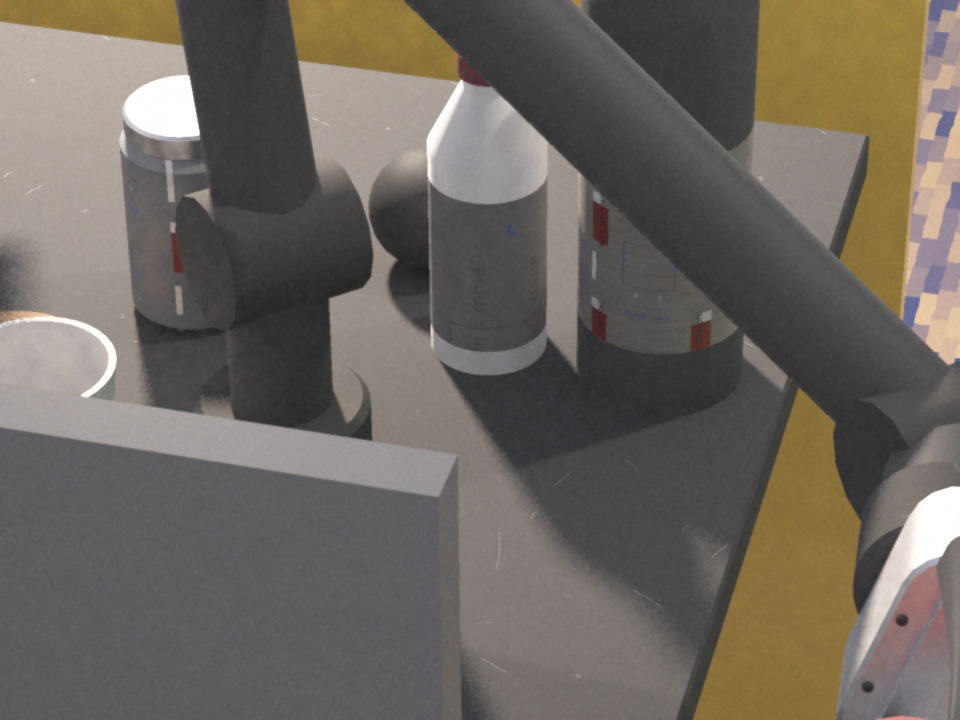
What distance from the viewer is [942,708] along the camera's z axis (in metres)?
1.271

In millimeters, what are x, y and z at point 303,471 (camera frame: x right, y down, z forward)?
(-49, 31, 902)

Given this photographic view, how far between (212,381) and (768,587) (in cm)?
76.7

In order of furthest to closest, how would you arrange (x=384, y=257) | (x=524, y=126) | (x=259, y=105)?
(x=384, y=257), (x=524, y=126), (x=259, y=105)

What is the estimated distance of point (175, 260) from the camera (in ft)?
5.627

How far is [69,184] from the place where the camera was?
1.871 meters

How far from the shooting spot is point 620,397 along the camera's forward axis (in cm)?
168.3

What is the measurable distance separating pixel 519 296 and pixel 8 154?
37.3 centimetres

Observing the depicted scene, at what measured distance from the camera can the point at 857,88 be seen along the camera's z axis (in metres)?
2.068

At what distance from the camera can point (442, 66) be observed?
2141 mm

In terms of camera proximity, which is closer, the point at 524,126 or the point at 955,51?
the point at 524,126

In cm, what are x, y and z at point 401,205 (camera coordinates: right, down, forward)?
(-4.3, -8.4, 175.5)

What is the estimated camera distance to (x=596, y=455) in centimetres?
165.6

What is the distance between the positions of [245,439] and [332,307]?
85.4 cm

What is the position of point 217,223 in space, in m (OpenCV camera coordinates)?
(-0.125, -0.065, 1.544)

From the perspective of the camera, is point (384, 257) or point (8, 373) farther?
point (384, 257)

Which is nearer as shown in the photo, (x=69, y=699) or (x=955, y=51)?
(x=69, y=699)

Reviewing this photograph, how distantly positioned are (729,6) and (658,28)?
0.120ft

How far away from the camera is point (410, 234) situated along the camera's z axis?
1757 mm

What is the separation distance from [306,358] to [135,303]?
0.189 meters

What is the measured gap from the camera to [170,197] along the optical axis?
1.692 metres

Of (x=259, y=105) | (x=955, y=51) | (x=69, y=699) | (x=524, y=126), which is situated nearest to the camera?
(x=69, y=699)

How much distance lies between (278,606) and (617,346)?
0.750 metres
